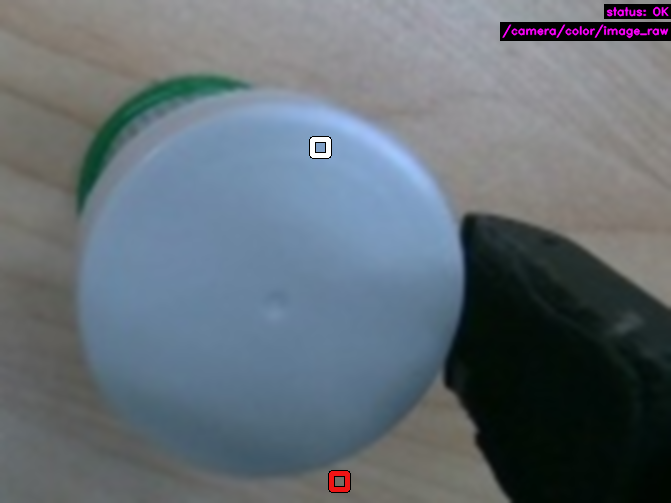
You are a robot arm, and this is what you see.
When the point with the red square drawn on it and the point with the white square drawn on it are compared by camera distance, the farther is the point with the red square drawn on it.
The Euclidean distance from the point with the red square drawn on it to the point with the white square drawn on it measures 3 inches.
